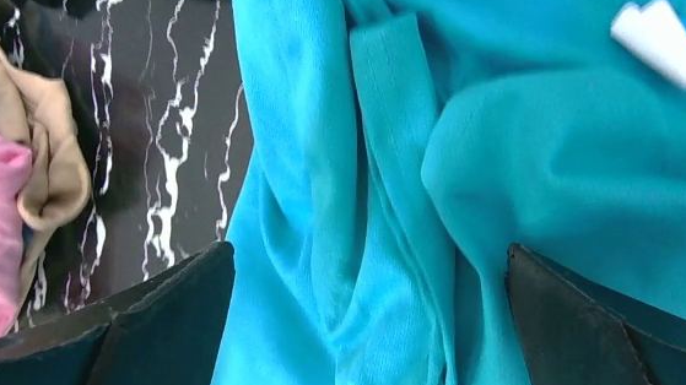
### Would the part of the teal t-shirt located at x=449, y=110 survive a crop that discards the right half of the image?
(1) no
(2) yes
1

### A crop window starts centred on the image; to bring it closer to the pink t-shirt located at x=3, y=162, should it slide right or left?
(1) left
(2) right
1

